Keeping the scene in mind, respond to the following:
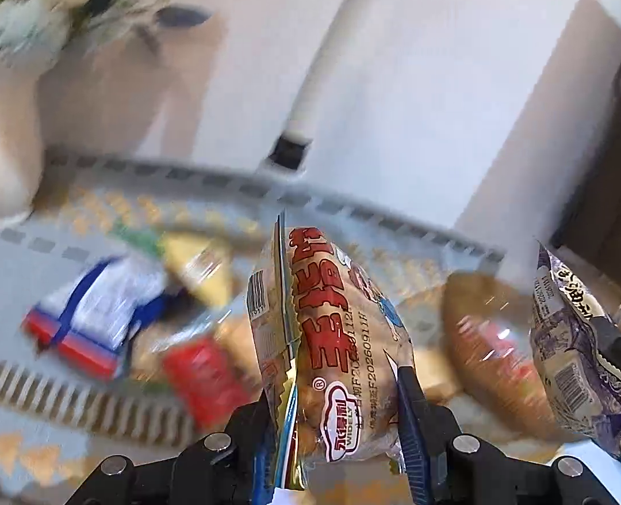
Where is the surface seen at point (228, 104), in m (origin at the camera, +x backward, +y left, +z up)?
(-0.360, 0.092, 0.164)

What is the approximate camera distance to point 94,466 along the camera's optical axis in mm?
143

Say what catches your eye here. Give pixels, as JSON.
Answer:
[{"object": "vase", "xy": [7, 141]}]

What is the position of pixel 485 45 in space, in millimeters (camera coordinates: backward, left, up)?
(-347, -208, 265)

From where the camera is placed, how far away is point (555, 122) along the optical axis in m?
0.403

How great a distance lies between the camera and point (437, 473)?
63 millimetres

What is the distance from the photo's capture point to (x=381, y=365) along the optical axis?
0.334ft

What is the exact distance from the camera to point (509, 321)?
0.412 meters

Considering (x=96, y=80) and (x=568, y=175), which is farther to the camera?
(x=568, y=175)

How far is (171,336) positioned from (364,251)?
0.237m

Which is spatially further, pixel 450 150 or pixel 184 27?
pixel 450 150

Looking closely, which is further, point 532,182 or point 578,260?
point 532,182

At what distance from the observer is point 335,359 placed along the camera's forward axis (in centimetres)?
9.5

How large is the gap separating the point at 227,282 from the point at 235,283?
0.173ft

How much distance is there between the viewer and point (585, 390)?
0.118 metres

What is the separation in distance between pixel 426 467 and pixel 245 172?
0.291m

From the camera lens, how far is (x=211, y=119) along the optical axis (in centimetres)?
36.5

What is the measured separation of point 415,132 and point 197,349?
1.135ft
